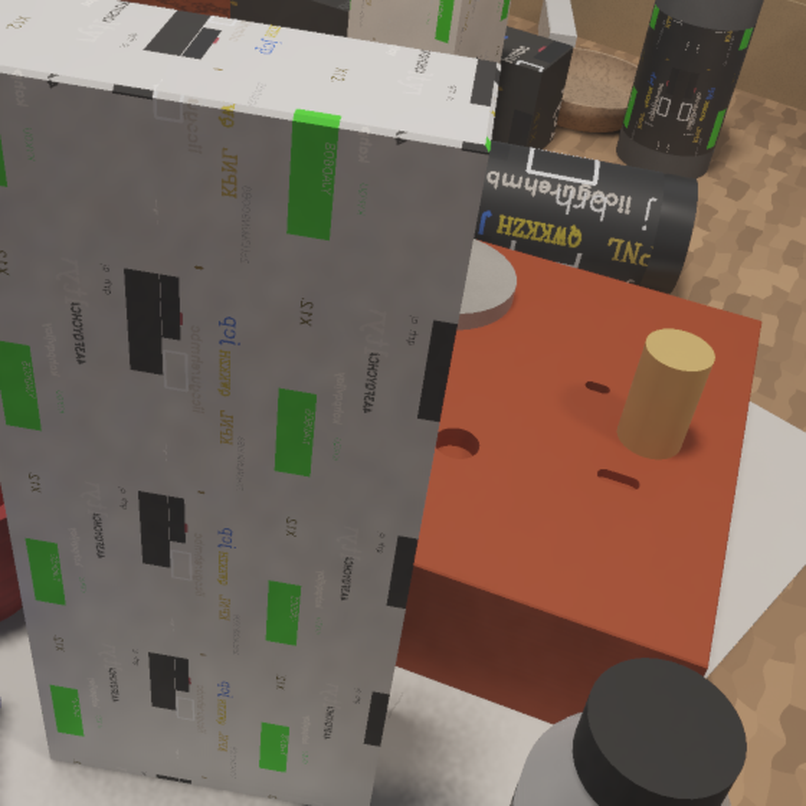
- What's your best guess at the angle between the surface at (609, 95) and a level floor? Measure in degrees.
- Approximately 0°.
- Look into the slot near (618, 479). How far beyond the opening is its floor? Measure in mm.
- Approximately 3 mm.
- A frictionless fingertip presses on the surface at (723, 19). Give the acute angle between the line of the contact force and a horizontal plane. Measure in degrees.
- Approximately 0°.
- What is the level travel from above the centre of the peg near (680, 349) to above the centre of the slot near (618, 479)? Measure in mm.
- Approximately 25 mm.
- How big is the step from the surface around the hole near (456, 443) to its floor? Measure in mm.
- Approximately 8 mm.
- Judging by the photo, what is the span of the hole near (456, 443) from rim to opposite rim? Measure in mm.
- Approximately 14 mm.
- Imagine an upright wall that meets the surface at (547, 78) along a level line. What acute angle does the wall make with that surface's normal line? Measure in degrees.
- Approximately 89°.
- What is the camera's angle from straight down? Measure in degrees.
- Approximately 50°.
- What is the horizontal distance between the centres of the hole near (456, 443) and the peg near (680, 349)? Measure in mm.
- Approximately 63 mm.
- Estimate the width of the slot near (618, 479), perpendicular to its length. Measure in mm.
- Approximately 6 mm.
